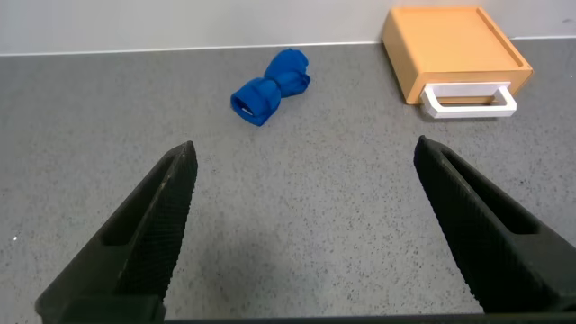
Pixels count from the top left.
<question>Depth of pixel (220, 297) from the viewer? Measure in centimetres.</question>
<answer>35.8 cm</answer>
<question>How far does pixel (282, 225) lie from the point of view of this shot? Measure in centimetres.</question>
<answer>41.2 cm</answer>
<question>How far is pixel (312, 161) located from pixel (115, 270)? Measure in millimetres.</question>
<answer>421 mm</answer>
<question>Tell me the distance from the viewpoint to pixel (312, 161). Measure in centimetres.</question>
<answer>47.6 cm</answer>
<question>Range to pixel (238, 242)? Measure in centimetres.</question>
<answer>39.7 cm</answer>
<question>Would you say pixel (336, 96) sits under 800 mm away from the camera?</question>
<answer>Yes</answer>
